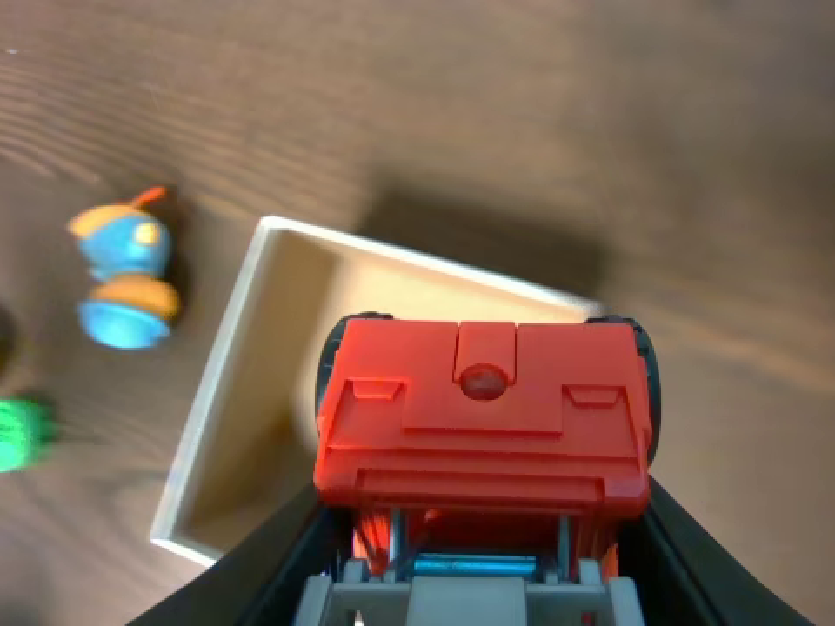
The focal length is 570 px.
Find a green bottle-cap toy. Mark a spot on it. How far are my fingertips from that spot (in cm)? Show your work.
Where the fingertips would meet: pixel (477, 518), depth ≈ 9.5 cm
Green bottle-cap toy: pixel (6, 432), depth ≈ 40.4 cm
Ahead = object depth - fingertip depth = 40.4 - 9.5 = 30.9 cm
Right of the fingertips ≈ -34.2 cm
Down from the fingertips ≈ 5.3 cm
Total distance = sqrt(ahead^2 + right^2 + down^2) = sqrt(30.9^2 + (-34.2)^2 + 5.3^2) = 46.4 cm
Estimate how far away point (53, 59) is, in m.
0.465
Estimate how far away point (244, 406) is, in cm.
32.3
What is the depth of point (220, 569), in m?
0.060
